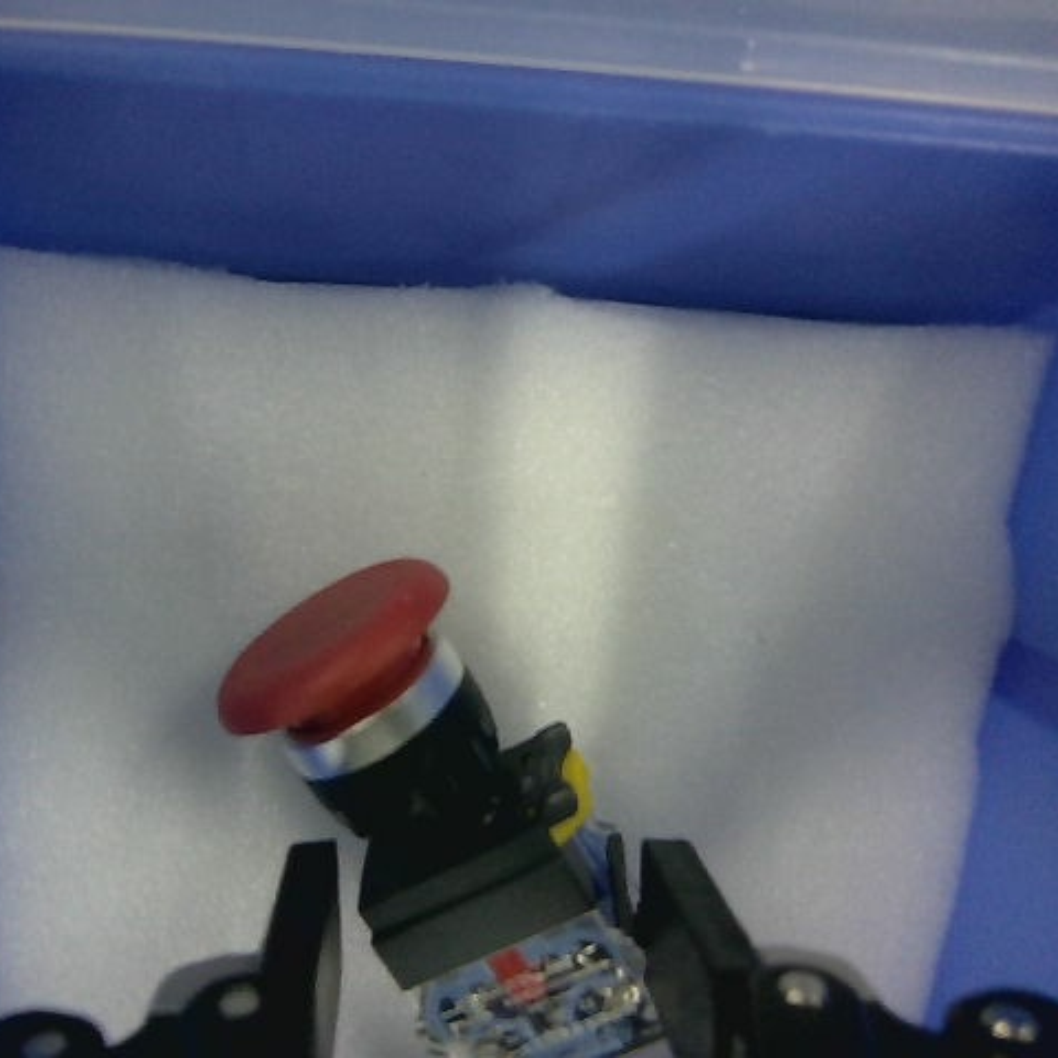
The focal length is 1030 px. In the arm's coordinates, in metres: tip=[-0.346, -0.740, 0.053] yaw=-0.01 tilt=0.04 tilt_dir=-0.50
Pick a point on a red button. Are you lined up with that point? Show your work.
Red button: at (351, 649)
Spot straight below the gripper: (487, 898)
Gap right in the picture ≈ -0.019 m
Gap up in the picture ≈ 0.043 m
Picture right, in the arm's axes = (cos(yaw), sin(yaw)) = (cos(-0.01), sin(-0.01)) = (1.000, -0.010)
Picture up, in the arm's axes = (-sin(yaw), cos(yaw)) = (0.010, 1.000)
Move = gap right · picture right + gap up · picture up = -0.019 · (1.000, -0.010) + 0.043 · (0.010, 1.000) = (-0.019, 0.043) m
Goal = tip + move = (-0.346, -0.740) + (-0.019, 0.043) = (-0.365, -0.697) m
Length of the move = √((-0.019)² + 0.043²) = 0.047 m
Lined up (within 0.02 m)? 0.047 ≥ 0.02, so no
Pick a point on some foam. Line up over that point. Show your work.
Foam: at (713, 530)
Spot straight below the gripper: (487, 898)
Gap right in the picture ≈ 0.040 m
Gap up in the picture ≈ 0.054 m
Picture right, in the arm's axes = (cos(yaw), sin(yaw)) = (cos(-0.01), sin(-0.01)) = (1.000, -0.010)
Picture up, in the arm's axes = (-sin(yaw), cos(yaw)) = (0.010, 1.000)
Move = gap right · picture right + gap up · picture up = 0.040 · (1.000, -0.010) + 0.054 · (0.010, 1.000) = (0.041, 0.054) m
Goal = tip + move = (-0.346, -0.740) + (0.041, 0.054) = (-0.305, -0.686) m
Length of the move = √(0.041² + 0.054²) = 0.068 m
Lined up before the move (within 0.02 m)? 0.068 ≥ 0.02, so no
